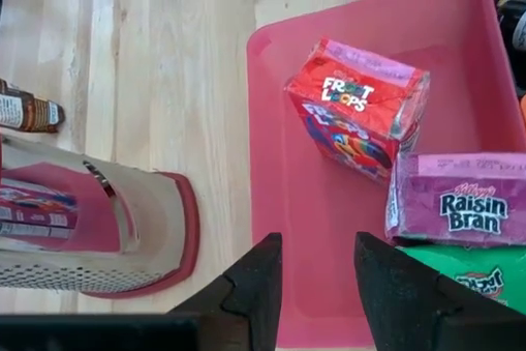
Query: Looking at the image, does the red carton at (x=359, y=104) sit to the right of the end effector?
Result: Yes
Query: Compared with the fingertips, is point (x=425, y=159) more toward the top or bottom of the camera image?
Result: Point (x=425, y=159) is closer to the top edge than the fingertips.
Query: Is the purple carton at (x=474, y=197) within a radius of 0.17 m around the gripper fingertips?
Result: Yes
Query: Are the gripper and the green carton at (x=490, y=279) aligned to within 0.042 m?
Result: No
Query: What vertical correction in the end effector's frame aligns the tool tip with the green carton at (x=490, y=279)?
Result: The up/down offset of the green carton at (x=490, y=279) from the tool axis, in gripper coordinates, is 0.034 m down.
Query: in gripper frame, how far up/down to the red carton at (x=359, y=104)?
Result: For the arm to point straight at the red carton at (x=359, y=104), its up/down shift in the gripper frame is 0.034 m up.
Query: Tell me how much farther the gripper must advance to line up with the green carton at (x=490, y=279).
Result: About 0.029 m, forward only.
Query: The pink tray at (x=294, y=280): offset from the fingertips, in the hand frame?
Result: Go 0.003 m left, 0.122 m down and 0.151 m forward.
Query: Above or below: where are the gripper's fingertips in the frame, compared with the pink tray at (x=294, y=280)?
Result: The gripper's fingertips appear above the pink tray at (x=294, y=280) in the frame.
